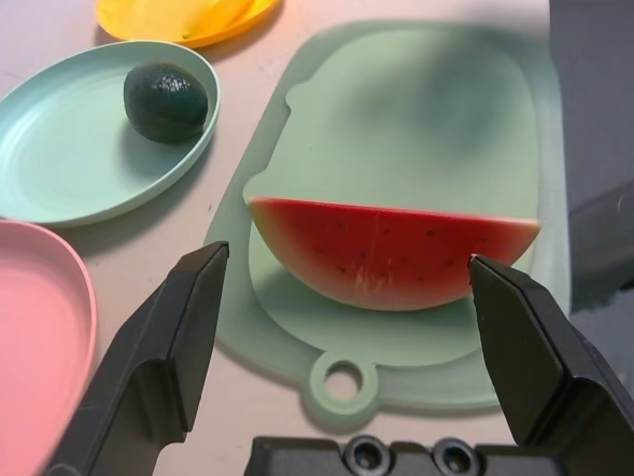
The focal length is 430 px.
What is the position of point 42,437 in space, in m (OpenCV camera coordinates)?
(-0.142, 0.104, 0.216)

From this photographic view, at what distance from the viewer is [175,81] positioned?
0.303 metres

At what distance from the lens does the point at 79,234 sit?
29.0 centimetres

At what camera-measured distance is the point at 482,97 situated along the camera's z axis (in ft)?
1.041

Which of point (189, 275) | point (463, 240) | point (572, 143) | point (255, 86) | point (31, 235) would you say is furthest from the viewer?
point (572, 143)

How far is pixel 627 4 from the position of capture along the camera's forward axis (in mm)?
1491

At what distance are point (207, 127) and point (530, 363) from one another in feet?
0.951

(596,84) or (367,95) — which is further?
(596,84)

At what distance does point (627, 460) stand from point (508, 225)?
10.9cm

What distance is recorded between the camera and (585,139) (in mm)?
1193

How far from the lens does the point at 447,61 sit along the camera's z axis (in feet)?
1.134

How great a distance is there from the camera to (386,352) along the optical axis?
0.699 feet

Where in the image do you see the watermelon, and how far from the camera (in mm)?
(393, 251), 187 mm

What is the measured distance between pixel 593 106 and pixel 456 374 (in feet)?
4.499

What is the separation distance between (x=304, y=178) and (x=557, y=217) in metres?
0.160

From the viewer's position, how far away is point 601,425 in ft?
0.242

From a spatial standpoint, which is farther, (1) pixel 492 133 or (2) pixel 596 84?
(2) pixel 596 84

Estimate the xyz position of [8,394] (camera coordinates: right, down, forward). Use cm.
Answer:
(-17.2, 8.8, 23.3)
